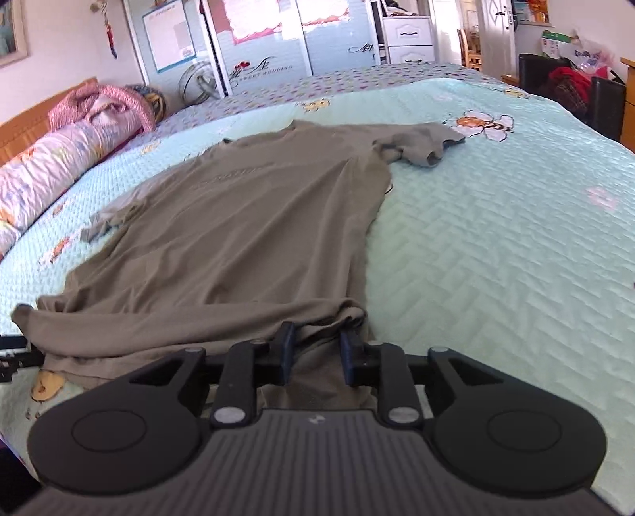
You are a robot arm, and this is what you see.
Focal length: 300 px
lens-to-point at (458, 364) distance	0.077 m
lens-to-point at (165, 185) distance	0.459 m
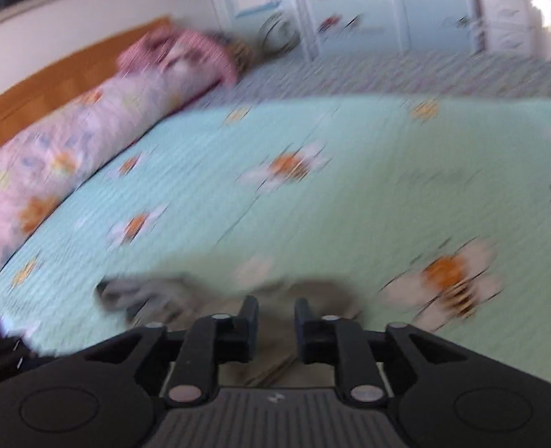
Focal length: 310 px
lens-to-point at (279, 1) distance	1.993 m
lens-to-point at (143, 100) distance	1.071 m
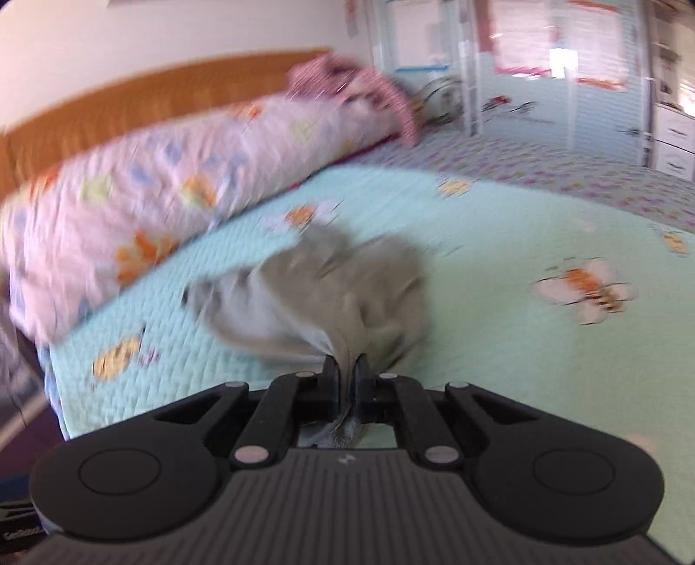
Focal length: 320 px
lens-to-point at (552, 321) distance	0.353 m
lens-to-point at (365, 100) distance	1.049 m
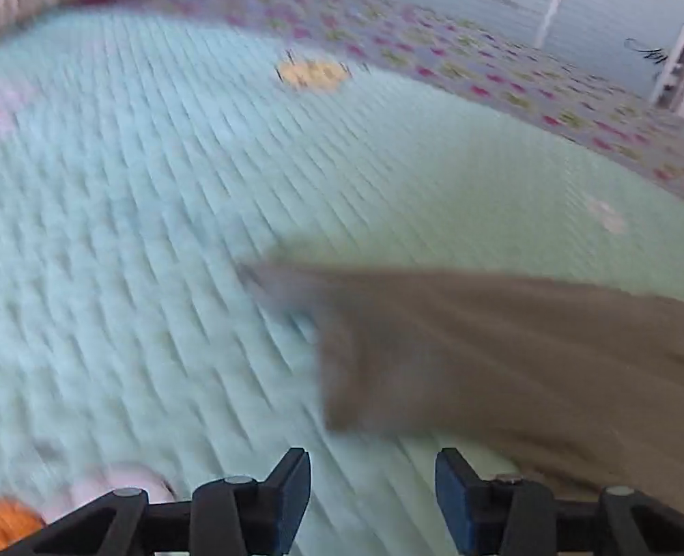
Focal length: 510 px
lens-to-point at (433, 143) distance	0.452 m
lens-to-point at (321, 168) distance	0.371 m
